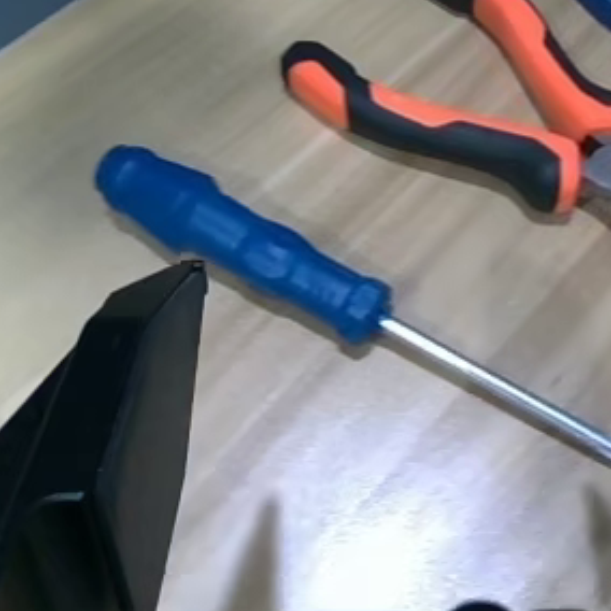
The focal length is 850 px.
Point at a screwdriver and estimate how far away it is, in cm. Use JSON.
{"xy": [175, 201], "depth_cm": 22.1}
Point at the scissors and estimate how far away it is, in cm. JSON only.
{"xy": [581, 158], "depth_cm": 24.2}
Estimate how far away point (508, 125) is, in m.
0.240
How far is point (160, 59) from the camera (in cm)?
27.2
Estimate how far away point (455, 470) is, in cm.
20.8
